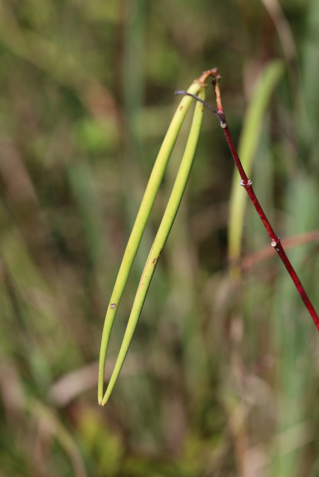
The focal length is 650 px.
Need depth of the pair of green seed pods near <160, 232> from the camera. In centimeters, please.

approx. 20.9 cm

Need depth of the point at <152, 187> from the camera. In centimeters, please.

approx. 20.2 cm

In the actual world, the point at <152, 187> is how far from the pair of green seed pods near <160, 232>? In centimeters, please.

approx. 1.6 cm

